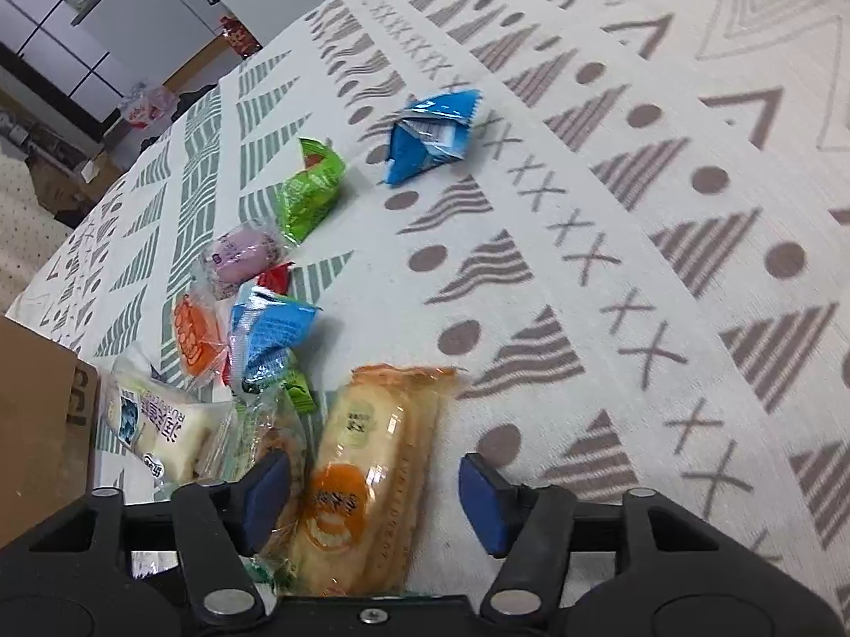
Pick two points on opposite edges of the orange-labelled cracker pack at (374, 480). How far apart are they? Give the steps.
True span ≈ 3.6 cm
Opposite edges: (314, 466), (420, 492)
Span in the image = √((420 − 314)² + (492 − 466)²) = 109 px
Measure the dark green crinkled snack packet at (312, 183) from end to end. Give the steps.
True span ≈ 5.7 cm
Opposite edges: (288, 239), (328, 147)
Span in the image = √((328 − 288)² + (239 − 147)²) = 100 px
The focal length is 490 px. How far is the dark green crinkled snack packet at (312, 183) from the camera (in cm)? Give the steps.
Depth = focal length × true span ÷ span in the image = 490 × 5.7 ÷ 100 = 27.9 cm
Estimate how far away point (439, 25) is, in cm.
29.6
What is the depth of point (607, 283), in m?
0.16
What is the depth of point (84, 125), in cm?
270.4
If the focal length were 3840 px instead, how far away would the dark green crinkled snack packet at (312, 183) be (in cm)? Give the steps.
Depth = focal length × true span ÷ span in the image = 3840 × 5.7 ÷ 100 = 218.9 cm
